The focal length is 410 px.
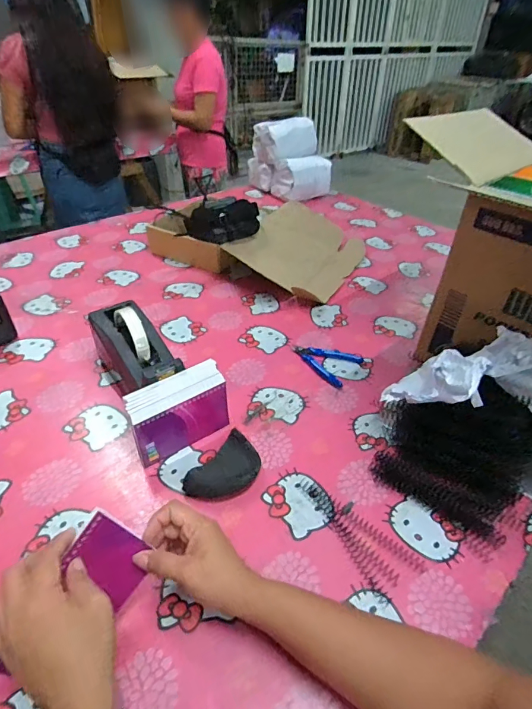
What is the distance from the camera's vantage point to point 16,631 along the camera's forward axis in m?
0.29

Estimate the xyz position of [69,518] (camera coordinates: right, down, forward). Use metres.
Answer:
(-0.229, 0.190, 0.477)

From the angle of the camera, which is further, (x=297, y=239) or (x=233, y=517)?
(x=297, y=239)

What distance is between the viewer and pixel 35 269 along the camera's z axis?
0.94m

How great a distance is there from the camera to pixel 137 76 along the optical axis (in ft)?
6.25

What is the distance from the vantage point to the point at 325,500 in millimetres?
504

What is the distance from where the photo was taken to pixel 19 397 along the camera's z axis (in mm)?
624

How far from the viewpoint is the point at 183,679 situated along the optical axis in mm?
367

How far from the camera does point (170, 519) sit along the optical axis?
15.63 inches

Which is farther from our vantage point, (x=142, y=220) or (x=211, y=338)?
(x=142, y=220)

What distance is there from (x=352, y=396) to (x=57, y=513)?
0.43 meters

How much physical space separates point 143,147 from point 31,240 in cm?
130.5

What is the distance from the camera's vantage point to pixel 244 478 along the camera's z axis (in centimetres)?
51.7

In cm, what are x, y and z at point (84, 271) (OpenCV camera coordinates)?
(-41.6, -19.1, 93.9)

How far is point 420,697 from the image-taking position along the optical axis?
31.5 cm

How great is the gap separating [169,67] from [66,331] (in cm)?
229.5

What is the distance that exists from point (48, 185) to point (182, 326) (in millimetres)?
1393

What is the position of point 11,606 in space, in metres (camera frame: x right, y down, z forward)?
(-0.187, 0.185, 0.301)

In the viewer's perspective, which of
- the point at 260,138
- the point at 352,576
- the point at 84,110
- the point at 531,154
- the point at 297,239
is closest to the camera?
the point at 352,576

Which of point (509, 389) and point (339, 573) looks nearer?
point (339, 573)

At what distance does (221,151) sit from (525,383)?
184.7 cm

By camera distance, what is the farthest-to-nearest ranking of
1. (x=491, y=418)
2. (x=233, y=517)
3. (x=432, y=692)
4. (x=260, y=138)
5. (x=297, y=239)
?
(x=260, y=138) > (x=297, y=239) > (x=491, y=418) > (x=233, y=517) > (x=432, y=692)

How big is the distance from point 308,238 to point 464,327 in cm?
53.7
